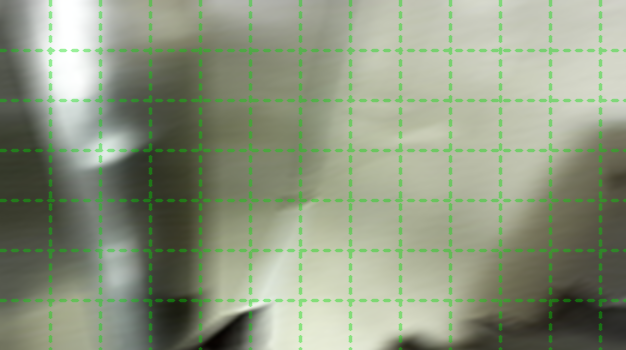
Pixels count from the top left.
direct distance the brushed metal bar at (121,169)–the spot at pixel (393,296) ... 37.7 inches.
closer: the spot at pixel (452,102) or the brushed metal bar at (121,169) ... The brushed metal bar at (121,169).
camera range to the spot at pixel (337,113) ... 34.3 inches.
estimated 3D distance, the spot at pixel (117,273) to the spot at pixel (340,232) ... 35.8 inches.
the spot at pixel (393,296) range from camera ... 37.4 inches.
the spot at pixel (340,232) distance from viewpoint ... 39.4 inches.
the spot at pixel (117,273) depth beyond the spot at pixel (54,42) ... 1.2 inches.
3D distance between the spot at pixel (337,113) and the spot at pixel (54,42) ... 31.7 inches.
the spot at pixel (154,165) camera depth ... 4.5 inches.
